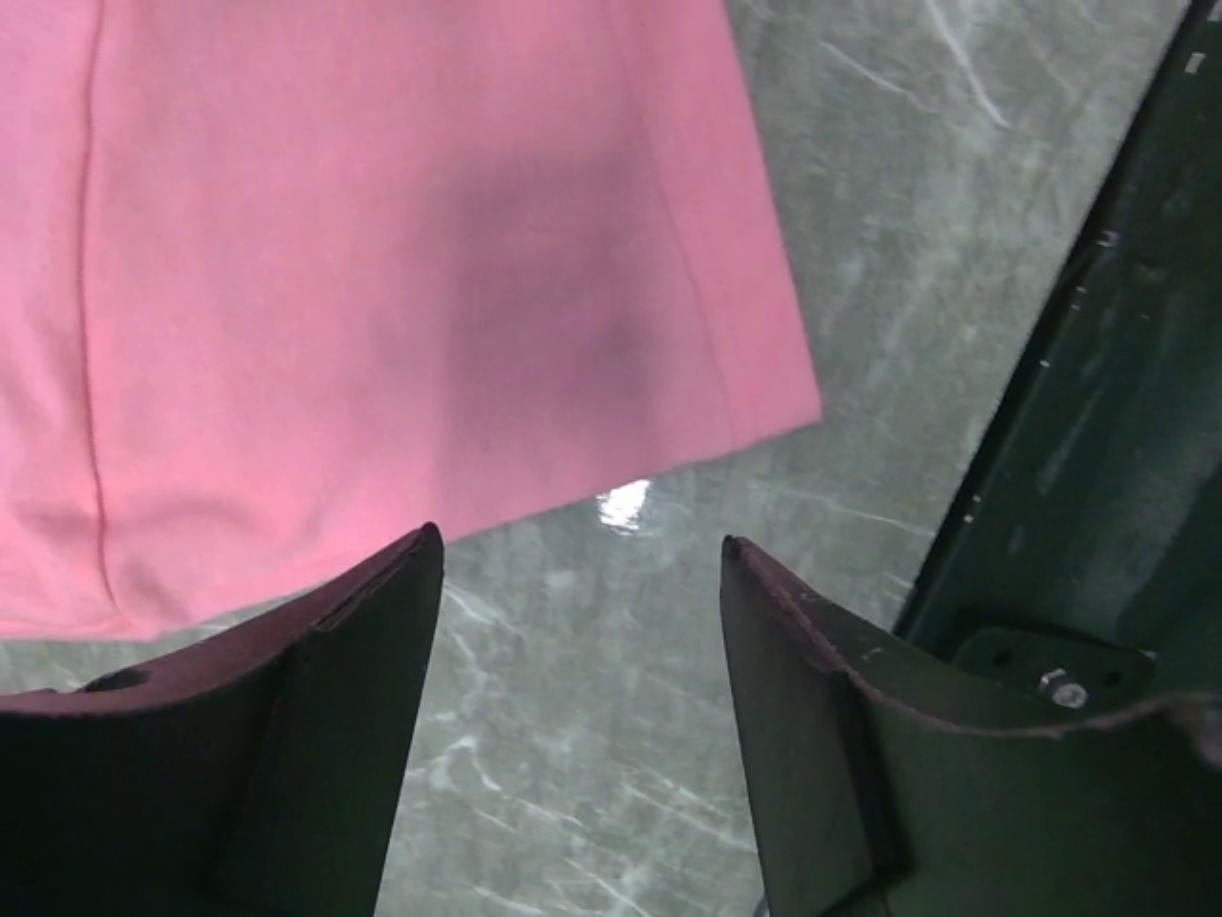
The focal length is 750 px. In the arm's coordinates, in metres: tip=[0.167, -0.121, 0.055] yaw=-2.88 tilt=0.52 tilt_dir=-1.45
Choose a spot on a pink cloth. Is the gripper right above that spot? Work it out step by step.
Pink cloth: at (363, 268)
Going straight down, the gripper lands at: (571, 461)
Error right in the image: about -0.049 m
Error up in the image: about 0.050 m
Image right, in the arm's axes = (cos(yaw), sin(yaw)) = (cos(-2.88), sin(-2.88)) = (-0.966, -0.259)
Image up, in the arm's axes = (-sin(yaw), cos(yaw)) = (0.259, -0.966)
Move = error right * image right + error up * image up = -0.049 * (-0.966, -0.259) + 0.050 * (0.259, -0.966) = (0.060, -0.036) m
Goal = tip + move = (0.167, -0.121) + (0.060, -0.036) = (0.227, -0.157) m
Length of the move = sqrt(0.060^2 + (-0.036)^2) = 0.070 m
Lined up (within 0.02 m)? 0.070 >= 0.02, so no
